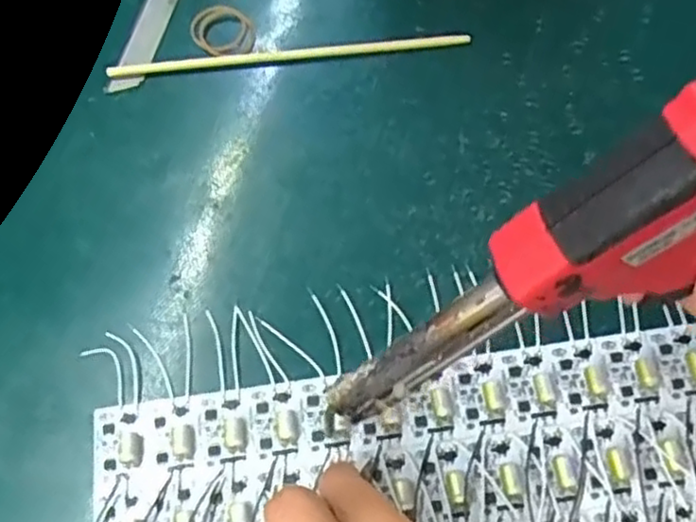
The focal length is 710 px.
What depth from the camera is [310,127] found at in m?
0.359

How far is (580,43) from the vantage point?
0.377 m

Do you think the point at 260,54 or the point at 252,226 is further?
the point at 260,54

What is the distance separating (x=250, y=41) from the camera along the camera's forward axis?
0.386m

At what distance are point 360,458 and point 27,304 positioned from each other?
170 millimetres

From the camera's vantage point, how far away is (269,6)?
1.296 feet

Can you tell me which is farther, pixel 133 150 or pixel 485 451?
pixel 133 150

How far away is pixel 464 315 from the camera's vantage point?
0.238 meters

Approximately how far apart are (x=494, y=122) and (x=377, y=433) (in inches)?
6.62

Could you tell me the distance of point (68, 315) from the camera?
12.92 inches

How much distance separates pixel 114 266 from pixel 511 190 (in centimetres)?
19.6

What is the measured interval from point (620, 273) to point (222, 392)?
0.180 m

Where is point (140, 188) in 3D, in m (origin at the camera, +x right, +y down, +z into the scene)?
(-0.104, -0.036, 0.353)

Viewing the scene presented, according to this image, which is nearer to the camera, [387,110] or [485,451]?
[485,451]

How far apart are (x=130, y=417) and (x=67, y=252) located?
0.088m

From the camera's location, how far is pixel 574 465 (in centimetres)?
29.4

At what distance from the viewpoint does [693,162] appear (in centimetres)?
18.7

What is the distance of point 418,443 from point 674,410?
111 millimetres

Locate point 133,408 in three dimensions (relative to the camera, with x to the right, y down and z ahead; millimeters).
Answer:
(-95, 66, 313)

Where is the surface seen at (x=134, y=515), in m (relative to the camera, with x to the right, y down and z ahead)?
(-0.089, 0.107, 0.296)

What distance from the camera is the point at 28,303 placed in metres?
0.330
